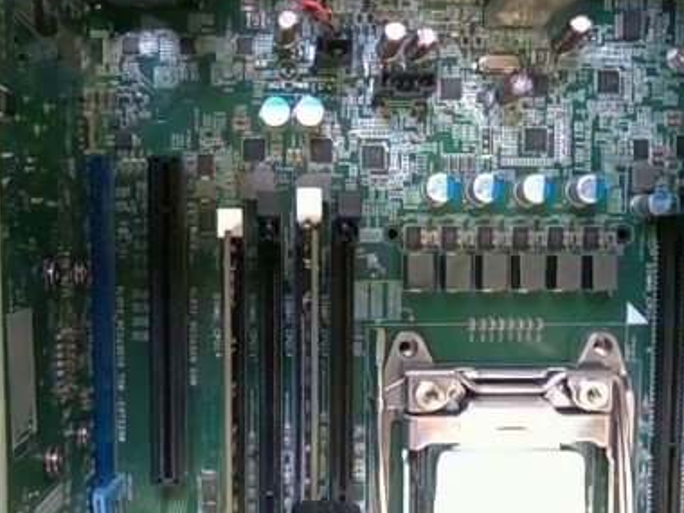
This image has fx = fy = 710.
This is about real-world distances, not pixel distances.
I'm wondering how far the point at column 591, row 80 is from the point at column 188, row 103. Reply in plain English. About 114 millimetres, straight-line.
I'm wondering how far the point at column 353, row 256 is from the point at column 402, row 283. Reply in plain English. About 17 millimetres, straight-line.
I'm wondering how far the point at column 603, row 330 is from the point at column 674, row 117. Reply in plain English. About 64 millimetres, straight-line.
